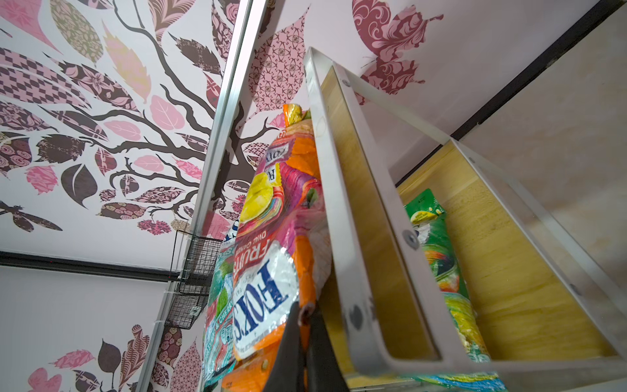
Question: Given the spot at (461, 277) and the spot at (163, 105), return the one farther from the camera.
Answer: spot at (163, 105)

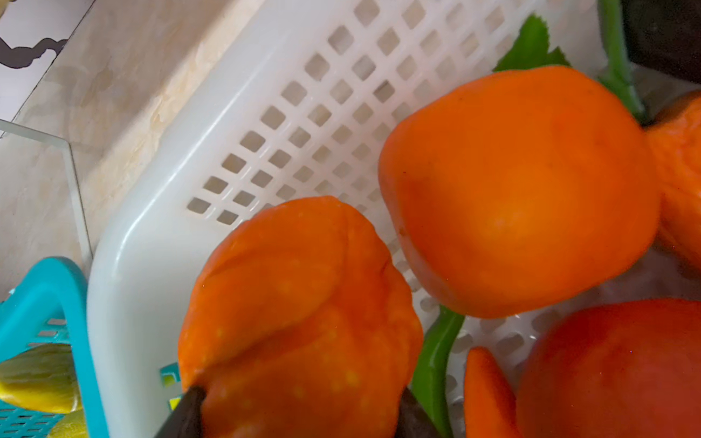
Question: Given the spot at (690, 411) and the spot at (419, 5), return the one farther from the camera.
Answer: spot at (419, 5)

